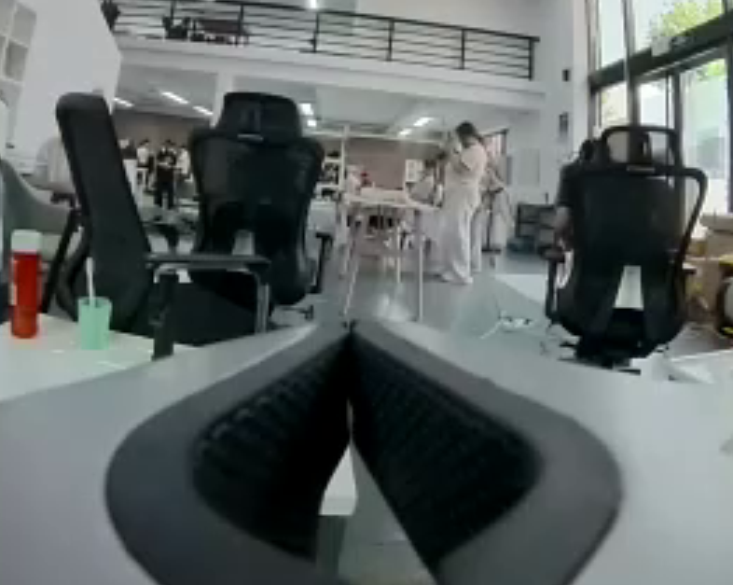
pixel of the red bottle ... <26, 284>
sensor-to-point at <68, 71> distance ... 3.03 m
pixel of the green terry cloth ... No green terry cloth visible
